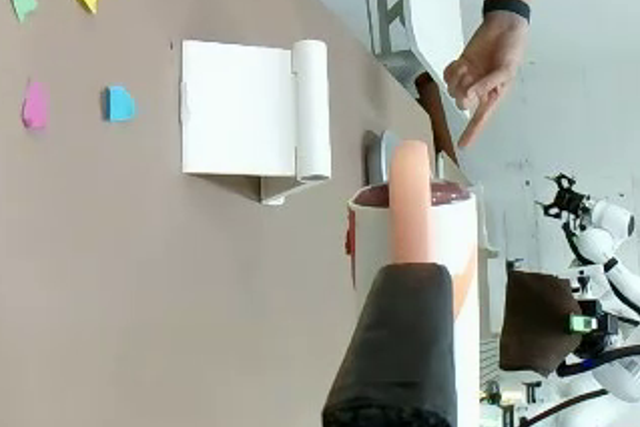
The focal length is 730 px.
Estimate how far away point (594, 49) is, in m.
3.80
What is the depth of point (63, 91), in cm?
38.4
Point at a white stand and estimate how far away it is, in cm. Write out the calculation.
Pixel: (255, 101)
Edge pixels: (181, 122), (328, 122)
Size in pixels = 328 - 181 = 147 px
True size ≈ 10.9 cm
Depth = focal length · true size / size in pixels = 730 · 10.9 / 147 = 54.1 cm
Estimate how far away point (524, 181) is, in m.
4.12
